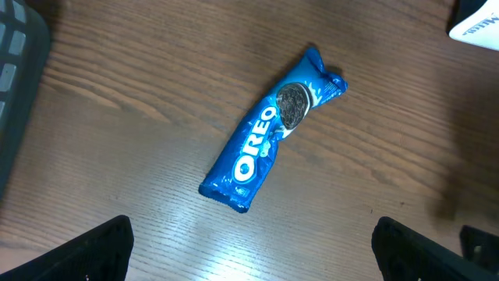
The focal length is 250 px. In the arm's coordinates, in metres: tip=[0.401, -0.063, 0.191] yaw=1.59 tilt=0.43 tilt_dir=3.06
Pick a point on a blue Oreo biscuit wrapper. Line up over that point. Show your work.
Blue Oreo biscuit wrapper: pixel (309, 86)
Going straight down, the gripper lands at: (243, 167)
Error right in the picture: about 0.068 m
Error up in the picture: about 0.086 m
Picture right, in the arm's axes = (cos(yaw), sin(yaw)) = (cos(1.59), sin(1.59)) = (-0.019, 1.000)
Picture up, in the arm's axes = (-sin(yaw), cos(yaw)) = (-1.000, -0.019)
Move = error right * picture right + error up * picture up = 0.068 * (-0.019, 1.000) + 0.086 * (-1.000, -0.019) = (-0.087, 0.066) m
Goal = tip + move = (0.401, -0.063) + (-0.087, 0.066) = (0.314, 0.003) m
Length of the move = sqrt((-0.087)^2 + 0.066^2) = 0.109 m
Already lined up (within 0.02 m)? 0.109 >= 0.02, so no
